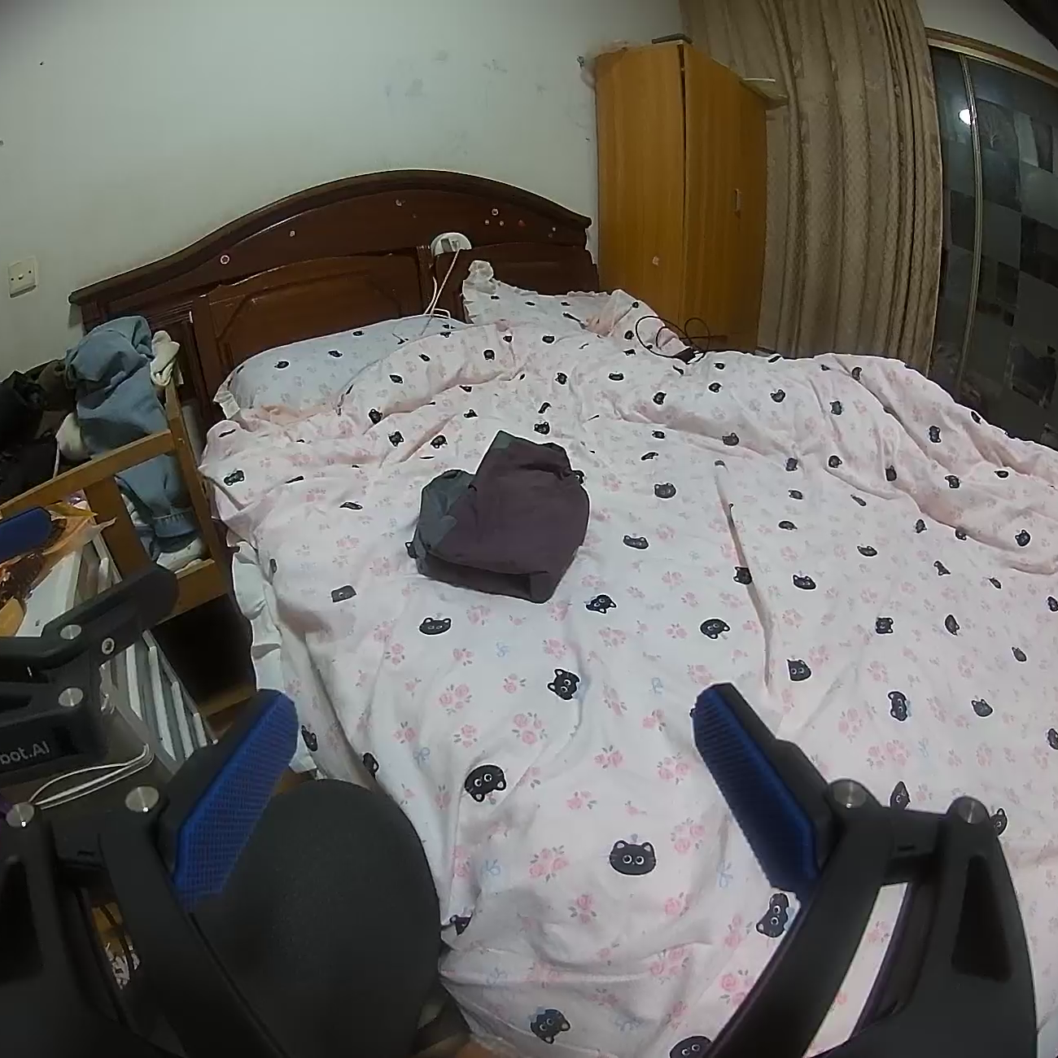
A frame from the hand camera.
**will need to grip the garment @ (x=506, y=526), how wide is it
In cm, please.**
Looks like 20.2 cm.

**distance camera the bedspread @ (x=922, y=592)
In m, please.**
Maybe 0.473 m.

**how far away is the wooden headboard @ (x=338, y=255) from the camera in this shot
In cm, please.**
Close to 120.0 cm.

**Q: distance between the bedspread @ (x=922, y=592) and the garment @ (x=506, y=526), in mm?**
Straight line: 556 mm.

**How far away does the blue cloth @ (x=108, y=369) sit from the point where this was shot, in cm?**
Somewhere near 73.0 cm.

